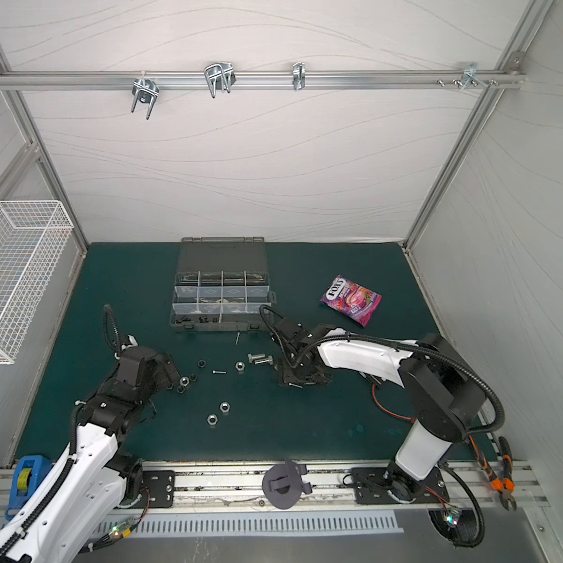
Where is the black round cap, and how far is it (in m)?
(284, 485), 0.737 m
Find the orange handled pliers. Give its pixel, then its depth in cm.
(508, 481), 75.6 cm
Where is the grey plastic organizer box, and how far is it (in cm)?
(220, 284), 107.2 cm
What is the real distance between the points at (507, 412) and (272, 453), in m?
0.584
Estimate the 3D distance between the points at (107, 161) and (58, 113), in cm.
16.7
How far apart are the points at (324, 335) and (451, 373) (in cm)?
21.6
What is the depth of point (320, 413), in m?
0.868
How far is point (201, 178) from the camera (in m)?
1.081
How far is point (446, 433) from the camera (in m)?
0.482
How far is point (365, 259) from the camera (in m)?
1.239
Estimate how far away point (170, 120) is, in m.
0.920
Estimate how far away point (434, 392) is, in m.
0.478
